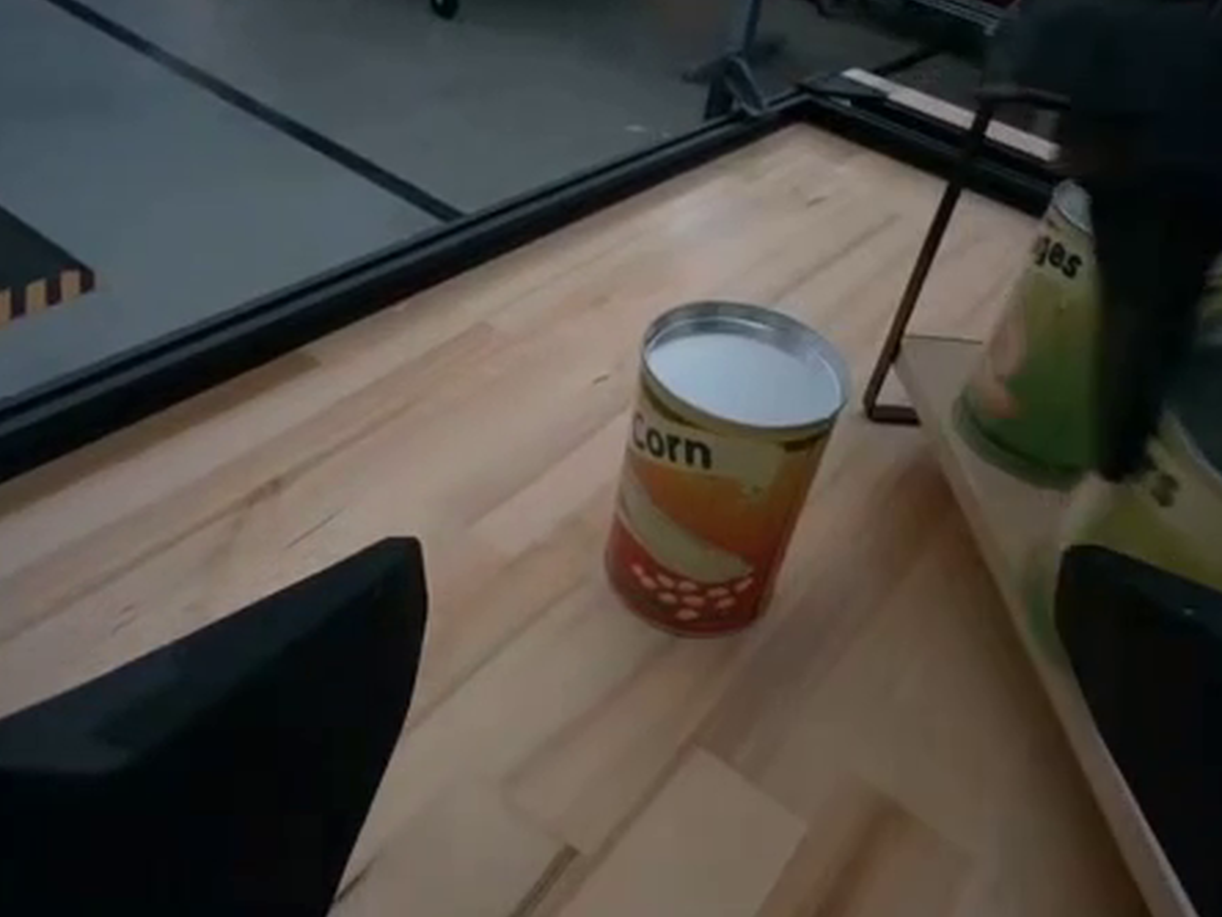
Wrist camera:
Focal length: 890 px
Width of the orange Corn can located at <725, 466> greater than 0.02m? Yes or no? Yes
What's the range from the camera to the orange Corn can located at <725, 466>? About 27.1cm
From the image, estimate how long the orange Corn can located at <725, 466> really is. About 11.8cm
